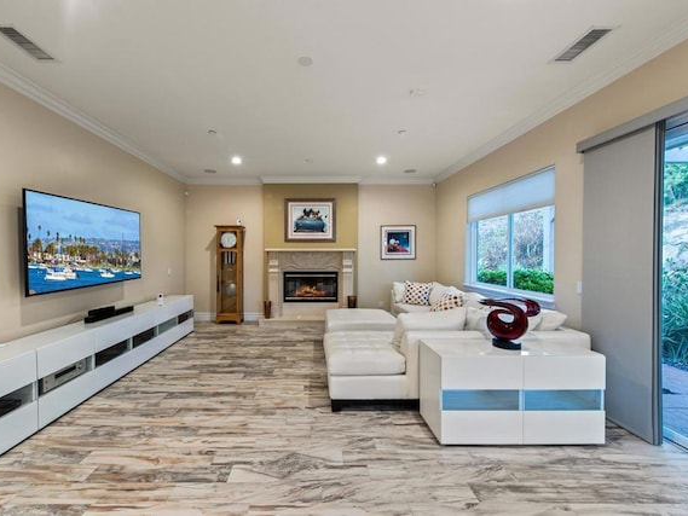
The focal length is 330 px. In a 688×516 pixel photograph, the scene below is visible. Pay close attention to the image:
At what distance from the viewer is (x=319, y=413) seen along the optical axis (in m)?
2.81

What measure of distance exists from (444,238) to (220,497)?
5466 millimetres

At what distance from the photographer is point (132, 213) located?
4.24 m

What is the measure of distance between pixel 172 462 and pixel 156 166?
14.9 feet

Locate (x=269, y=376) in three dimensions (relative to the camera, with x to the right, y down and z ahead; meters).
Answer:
(-0.85, 1.32, 3.62)

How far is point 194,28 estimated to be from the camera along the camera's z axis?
7.00 ft

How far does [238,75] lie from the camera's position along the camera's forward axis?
271 cm

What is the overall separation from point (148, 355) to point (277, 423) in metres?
2.38

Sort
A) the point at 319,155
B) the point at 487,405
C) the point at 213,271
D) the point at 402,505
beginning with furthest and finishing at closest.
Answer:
the point at 213,271 → the point at 319,155 → the point at 487,405 → the point at 402,505

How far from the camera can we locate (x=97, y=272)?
3540 mm

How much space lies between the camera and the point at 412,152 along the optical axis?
4.92 metres

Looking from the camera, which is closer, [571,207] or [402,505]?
[402,505]

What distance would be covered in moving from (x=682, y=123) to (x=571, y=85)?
97 centimetres

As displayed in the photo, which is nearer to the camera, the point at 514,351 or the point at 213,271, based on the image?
the point at 514,351

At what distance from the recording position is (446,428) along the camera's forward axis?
7.71ft

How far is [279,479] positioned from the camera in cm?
199

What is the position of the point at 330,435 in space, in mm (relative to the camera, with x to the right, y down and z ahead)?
(-106, 1353, 2481)

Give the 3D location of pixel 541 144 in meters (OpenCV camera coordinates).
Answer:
(2.13, -1.23, 3.61)

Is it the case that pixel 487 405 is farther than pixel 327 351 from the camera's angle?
No

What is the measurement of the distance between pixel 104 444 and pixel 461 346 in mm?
2754

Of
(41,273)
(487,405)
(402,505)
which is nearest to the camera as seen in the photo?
(402,505)

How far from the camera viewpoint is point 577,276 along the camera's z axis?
3.13 meters

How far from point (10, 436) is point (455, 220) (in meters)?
5.95
